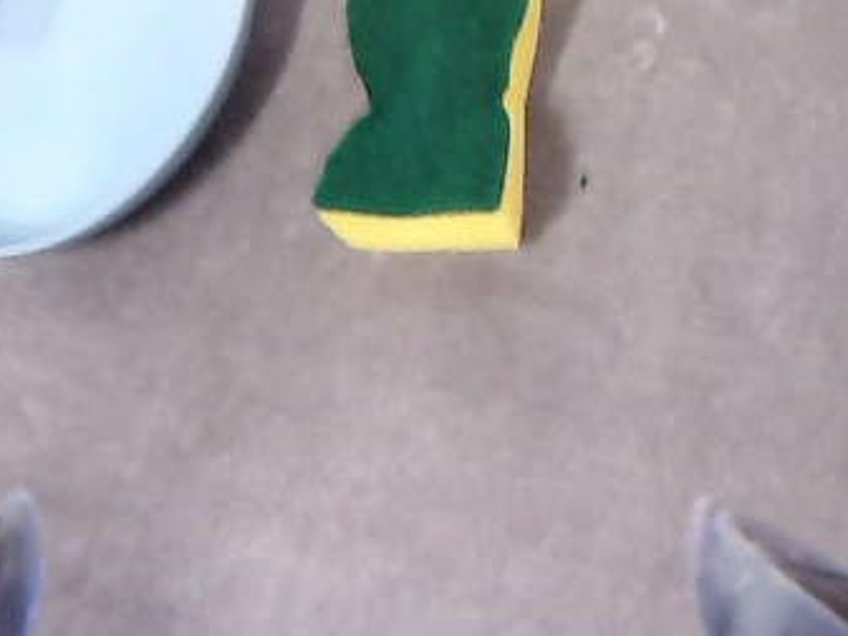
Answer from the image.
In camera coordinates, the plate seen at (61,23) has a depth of 48.4 cm.
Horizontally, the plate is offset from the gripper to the left.
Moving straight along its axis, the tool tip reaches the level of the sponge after 25.0 cm.
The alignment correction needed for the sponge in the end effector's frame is 2.1 cm right and 0.7 cm up.
